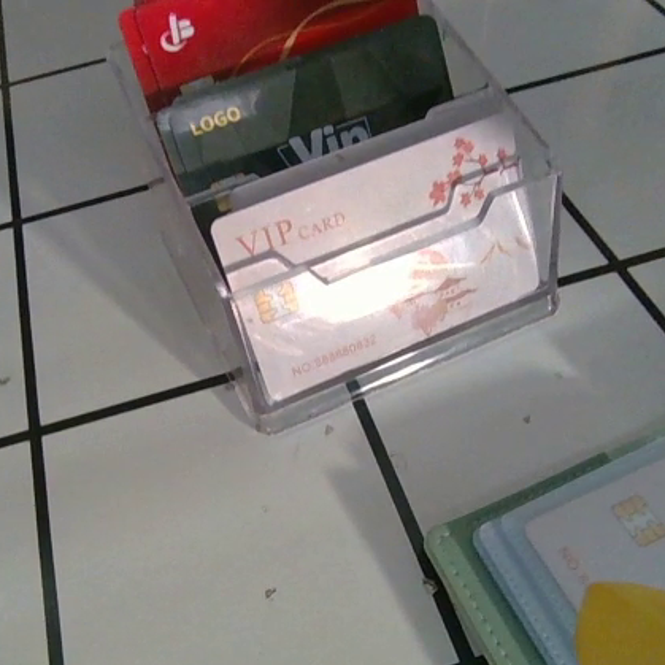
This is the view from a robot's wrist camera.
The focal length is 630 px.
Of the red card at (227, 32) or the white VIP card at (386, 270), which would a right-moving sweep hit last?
The white VIP card
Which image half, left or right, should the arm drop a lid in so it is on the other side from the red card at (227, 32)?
Right
